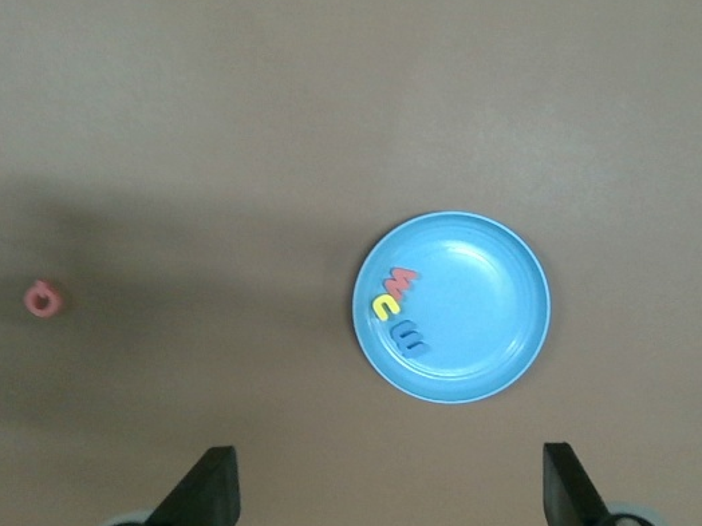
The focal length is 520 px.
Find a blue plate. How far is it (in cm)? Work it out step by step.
Pixel: (452, 301)
Opposite edges: (353, 307), (549, 307)
Span in pixels = 549 - 353 = 196 px
Real span ≈ 19.8 cm
Depth = focal length · real span / span in pixels = 520 · 19.8 / 196 = 52.5 cm
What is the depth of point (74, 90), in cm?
51.3
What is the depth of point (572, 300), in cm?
54.2
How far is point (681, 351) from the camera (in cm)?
55.0
